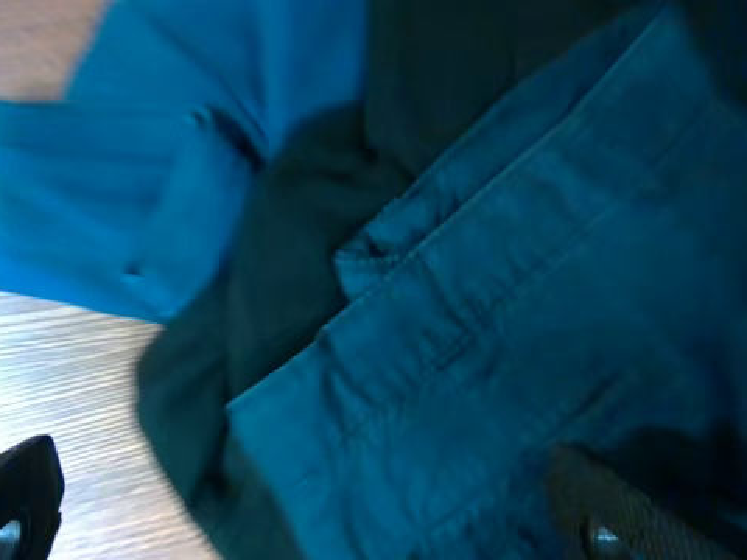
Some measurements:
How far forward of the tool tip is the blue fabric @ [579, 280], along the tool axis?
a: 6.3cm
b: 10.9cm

b

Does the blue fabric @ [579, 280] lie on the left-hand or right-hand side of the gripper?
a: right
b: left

a

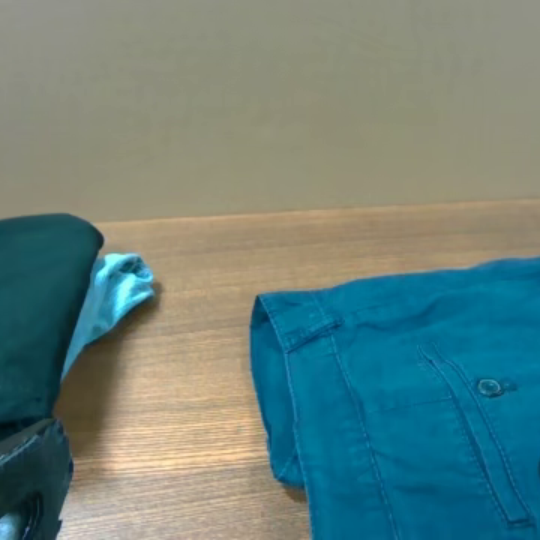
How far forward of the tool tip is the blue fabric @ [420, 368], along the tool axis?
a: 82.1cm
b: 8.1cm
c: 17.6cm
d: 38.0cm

c

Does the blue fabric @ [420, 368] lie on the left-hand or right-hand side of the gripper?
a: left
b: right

b

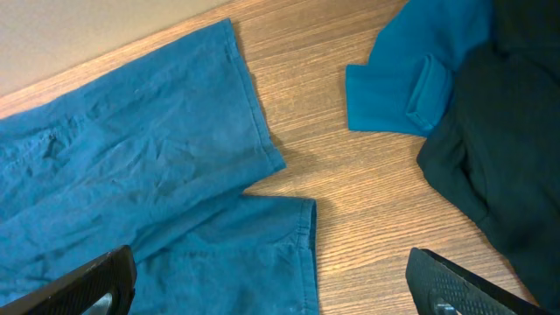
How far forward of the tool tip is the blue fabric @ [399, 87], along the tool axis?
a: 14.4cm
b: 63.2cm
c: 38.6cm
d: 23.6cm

d

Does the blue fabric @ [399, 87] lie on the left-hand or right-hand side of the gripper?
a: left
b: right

b

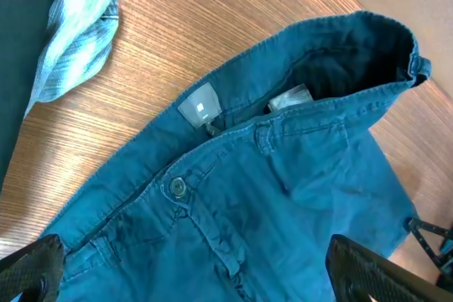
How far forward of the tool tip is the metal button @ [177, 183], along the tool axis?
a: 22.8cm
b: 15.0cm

b

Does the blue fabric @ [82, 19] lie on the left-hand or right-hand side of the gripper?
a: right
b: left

b

